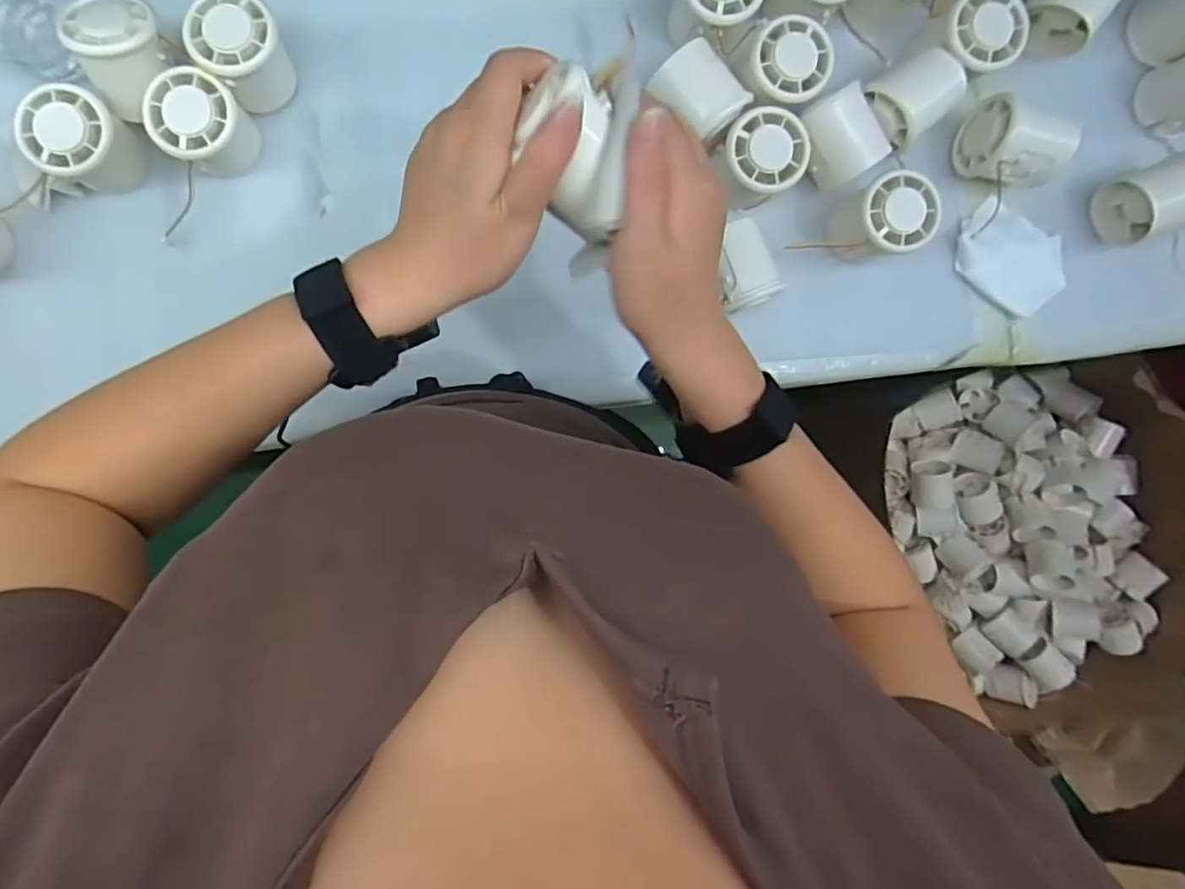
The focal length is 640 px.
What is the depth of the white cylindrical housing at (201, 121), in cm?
43.0
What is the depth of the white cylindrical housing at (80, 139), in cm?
42.5
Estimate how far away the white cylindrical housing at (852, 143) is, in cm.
45.8
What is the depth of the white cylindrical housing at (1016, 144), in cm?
46.3
